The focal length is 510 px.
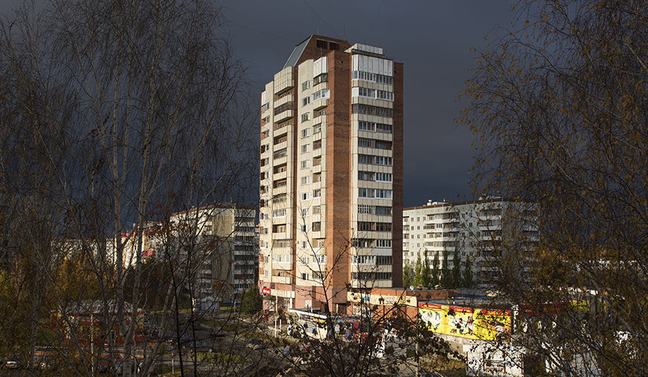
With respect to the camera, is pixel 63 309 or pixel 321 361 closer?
pixel 63 309

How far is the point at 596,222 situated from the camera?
22.0ft

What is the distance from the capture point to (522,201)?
7.66 meters

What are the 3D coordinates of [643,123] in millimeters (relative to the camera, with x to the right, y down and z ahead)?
(3670, -750, 6164)

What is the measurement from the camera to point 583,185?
615cm

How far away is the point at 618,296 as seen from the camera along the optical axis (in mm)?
6966

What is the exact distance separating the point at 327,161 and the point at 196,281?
4185 centimetres

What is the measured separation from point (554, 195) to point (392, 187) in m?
41.5

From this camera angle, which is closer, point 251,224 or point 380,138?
point 251,224

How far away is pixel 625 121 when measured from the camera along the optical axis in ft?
19.0

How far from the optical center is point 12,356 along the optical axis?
7.72 metres

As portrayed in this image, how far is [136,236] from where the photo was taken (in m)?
6.05

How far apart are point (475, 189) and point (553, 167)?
1211 millimetres

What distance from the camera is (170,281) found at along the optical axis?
18.7 feet

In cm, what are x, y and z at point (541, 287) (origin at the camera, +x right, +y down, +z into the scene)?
(330, 151, 800)

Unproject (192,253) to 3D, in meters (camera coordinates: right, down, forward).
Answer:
(-1.34, 0.66, 5.07)

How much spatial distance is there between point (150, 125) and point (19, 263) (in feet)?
15.9

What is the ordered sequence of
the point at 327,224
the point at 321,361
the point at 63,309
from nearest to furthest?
the point at 63,309 → the point at 321,361 → the point at 327,224

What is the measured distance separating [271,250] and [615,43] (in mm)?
48624

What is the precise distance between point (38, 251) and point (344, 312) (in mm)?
41241

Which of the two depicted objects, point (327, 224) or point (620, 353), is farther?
point (327, 224)

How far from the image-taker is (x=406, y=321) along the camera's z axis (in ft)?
27.3

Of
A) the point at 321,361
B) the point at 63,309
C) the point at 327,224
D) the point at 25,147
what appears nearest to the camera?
the point at 63,309
